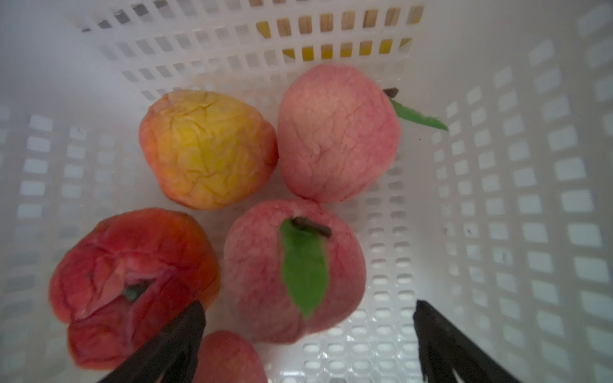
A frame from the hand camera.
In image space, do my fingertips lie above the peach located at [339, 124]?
no
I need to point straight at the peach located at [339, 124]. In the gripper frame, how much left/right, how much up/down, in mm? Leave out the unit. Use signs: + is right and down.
13, -70
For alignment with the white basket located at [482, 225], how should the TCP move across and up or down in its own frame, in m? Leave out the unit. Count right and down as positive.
0.088, -0.024
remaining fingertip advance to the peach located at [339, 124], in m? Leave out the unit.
0.030
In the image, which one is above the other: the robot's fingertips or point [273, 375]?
the robot's fingertips
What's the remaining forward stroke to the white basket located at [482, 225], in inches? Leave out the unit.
1.1
